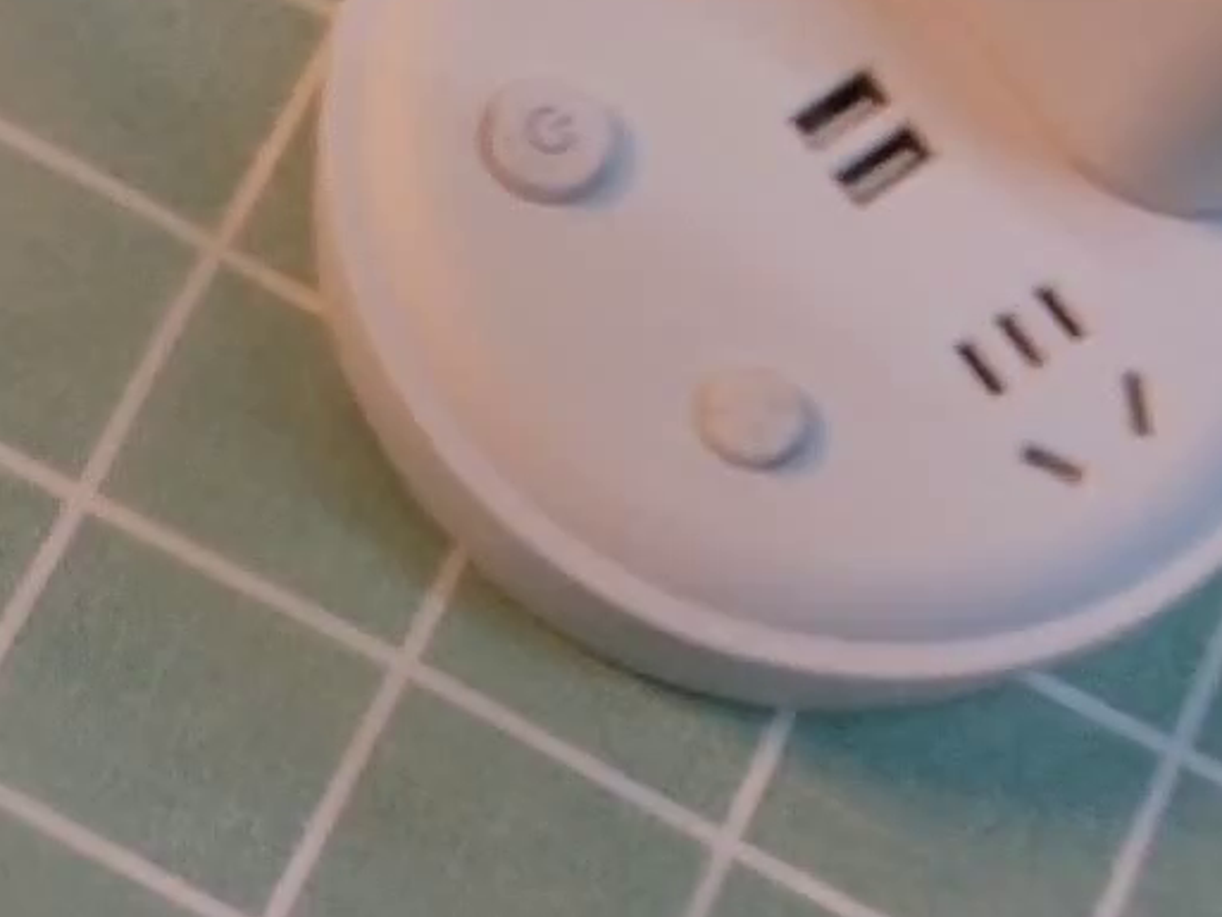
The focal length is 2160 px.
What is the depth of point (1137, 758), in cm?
28.5
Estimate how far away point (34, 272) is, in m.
0.288
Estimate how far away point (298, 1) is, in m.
0.299
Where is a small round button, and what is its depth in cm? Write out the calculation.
Pixel: (553, 132)
Edges: (483, 120), (612, 163)
Size in the image = sqrt((612 - 483)**2 + (163 - 120)**2) = 136 px
True size ~ 1.6 cm
Distance from the camera = focal length * true size / size in the image = 2160 * 1.6 / 136 = 25.4 cm
